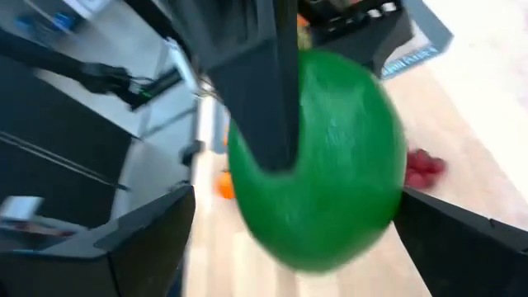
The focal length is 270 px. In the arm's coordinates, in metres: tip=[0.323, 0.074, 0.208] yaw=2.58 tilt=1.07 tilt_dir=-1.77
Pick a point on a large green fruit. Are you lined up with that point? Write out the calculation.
Large green fruit: pixel (318, 209)
Spot straight below the gripper: (396, 274)
Offset right in the picture ≈ 0.018 m (as if seen from straight overhead; perspective puts the point's pixel left of the landing spot)
Offset up in the picture ≈ -0.018 m (as if seen from straight overhead; perspective puts the point's pixel above the landing spot)
Picture right, in the arm's axes = (cos(yaw), sin(yaw)) = (cos(2.58), sin(2.58)) = (-0.846, 0.533)
Picture up, in the arm's axes = (-sin(yaw), cos(yaw)) = (-0.533, -0.846)
Move = offset right * picture right + offset up * picture up = 0.018 * (-0.846, 0.533) + (-0.018) * (-0.533, -0.846) = (-0.006, 0.025) m
Target = tip + move = (0.323, 0.074) + (-0.006, 0.025) = (0.317, 0.099) m
Distance to move = sqrt((-0.006)^2 + 0.025^2) = 0.026 m
Lined up (within 0.02 m)? 0.026 >= 0.02, so no
